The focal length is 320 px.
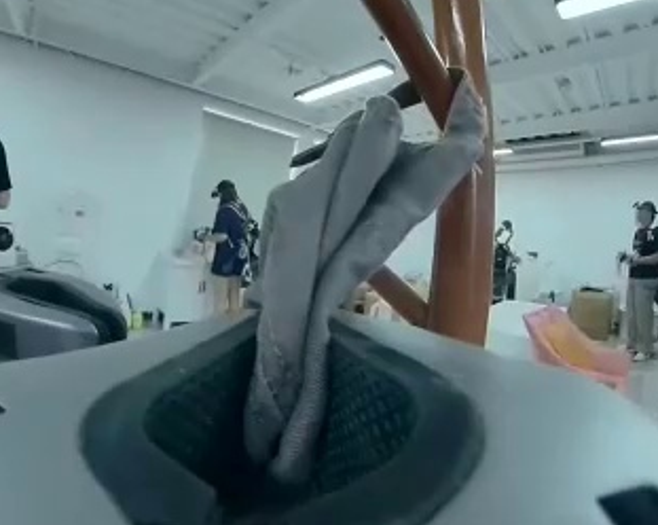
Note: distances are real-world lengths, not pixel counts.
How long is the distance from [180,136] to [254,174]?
1.11 meters

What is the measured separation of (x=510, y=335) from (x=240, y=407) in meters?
2.35

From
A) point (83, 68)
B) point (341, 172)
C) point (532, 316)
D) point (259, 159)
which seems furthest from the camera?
point (259, 159)

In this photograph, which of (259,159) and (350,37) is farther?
(259,159)

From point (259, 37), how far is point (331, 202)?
310.1 cm

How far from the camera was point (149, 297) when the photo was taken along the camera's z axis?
3684 millimetres

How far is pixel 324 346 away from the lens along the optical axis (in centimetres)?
10.4

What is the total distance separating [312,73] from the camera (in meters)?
3.17

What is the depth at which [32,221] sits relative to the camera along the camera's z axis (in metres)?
2.68

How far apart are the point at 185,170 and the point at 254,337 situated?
13.314 ft

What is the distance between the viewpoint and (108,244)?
3.26m

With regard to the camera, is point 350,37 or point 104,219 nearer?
point 350,37

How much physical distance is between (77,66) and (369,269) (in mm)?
4240

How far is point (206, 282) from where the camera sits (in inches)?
135.55

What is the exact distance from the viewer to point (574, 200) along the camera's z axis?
400.0 cm

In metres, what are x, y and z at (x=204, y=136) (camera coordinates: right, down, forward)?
(-1.577, -1.508, 3.588)

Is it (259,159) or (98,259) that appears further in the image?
(259,159)

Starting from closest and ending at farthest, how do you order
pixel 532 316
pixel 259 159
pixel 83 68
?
pixel 532 316, pixel 83 68, pixel 259 159

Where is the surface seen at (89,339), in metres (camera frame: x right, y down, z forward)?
(-0.118, 0.047, 0.145)

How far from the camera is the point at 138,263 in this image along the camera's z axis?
3.52m

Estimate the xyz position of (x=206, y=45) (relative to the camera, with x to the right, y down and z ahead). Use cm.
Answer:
(-134.9, -228.4, 274.5)

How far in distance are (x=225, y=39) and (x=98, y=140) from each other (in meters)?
1.89

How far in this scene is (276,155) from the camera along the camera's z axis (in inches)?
165.81
